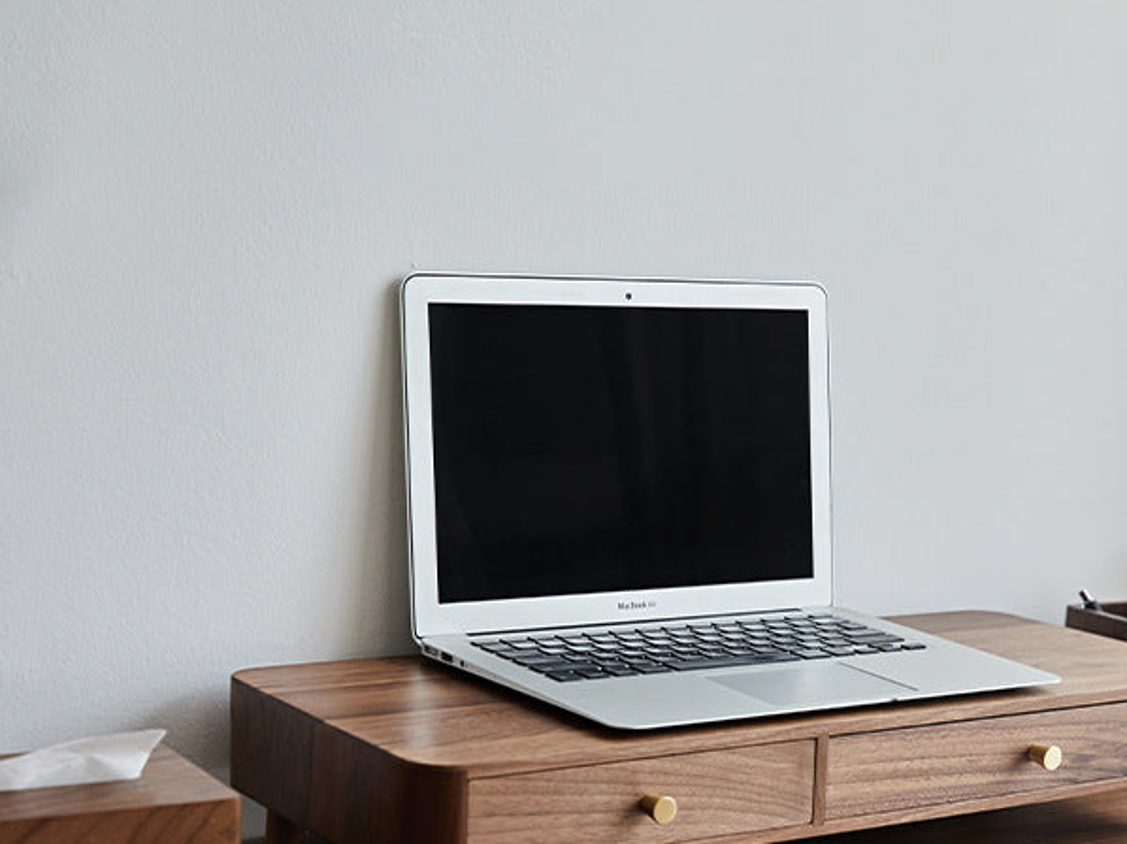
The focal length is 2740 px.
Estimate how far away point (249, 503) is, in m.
1.65
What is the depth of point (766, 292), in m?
1.80
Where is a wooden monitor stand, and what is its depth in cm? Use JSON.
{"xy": [692, 784], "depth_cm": 150.3}
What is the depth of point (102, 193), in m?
1.58
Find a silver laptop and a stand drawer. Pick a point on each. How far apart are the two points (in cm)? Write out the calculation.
Silver laptop: pixel (639, 505), depth ≈ 173.7 cm
Stand drawer: pixel (1018, 756), depth ≈ 162.8 cm
Gap in the image plane ≈ 27.2 cm
Depth gap = 173.7 - 162.8 = 10.9 cm
Total distance = sqrt(gap in the image plane^2 + depth gap^2) = sqrt(27.2^2 + 10.9^2) = 29.3 cm
